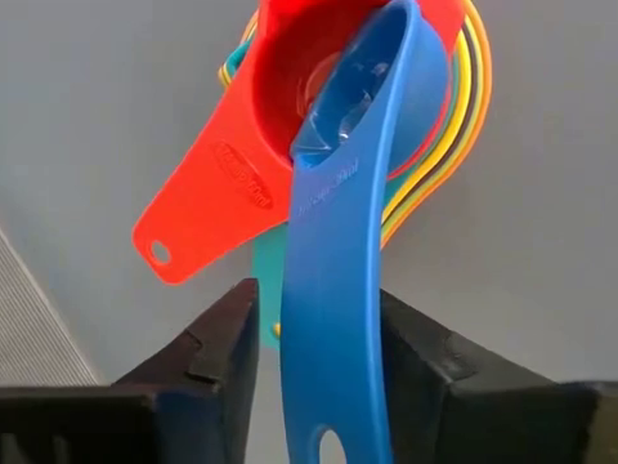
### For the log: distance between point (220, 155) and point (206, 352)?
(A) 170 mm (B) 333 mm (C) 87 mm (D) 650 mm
(C)

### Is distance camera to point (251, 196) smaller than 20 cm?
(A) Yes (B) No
(A)

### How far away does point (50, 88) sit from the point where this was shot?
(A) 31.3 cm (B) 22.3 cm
(B)

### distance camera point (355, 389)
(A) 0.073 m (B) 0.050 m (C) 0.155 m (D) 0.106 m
(A)

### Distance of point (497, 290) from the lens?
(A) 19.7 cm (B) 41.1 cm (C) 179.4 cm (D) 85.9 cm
(A)

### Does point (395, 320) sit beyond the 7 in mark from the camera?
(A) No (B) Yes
(A)

